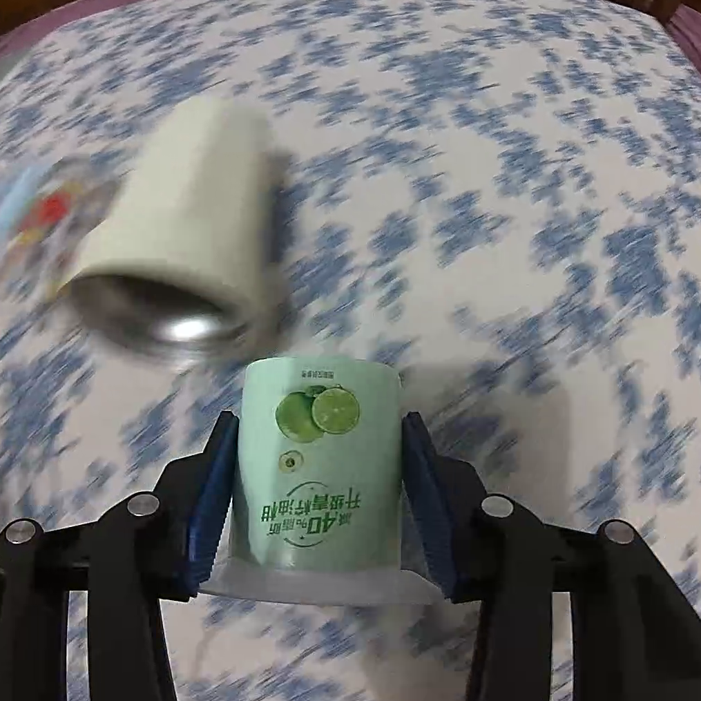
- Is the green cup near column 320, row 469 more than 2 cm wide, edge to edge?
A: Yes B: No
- A: Yes
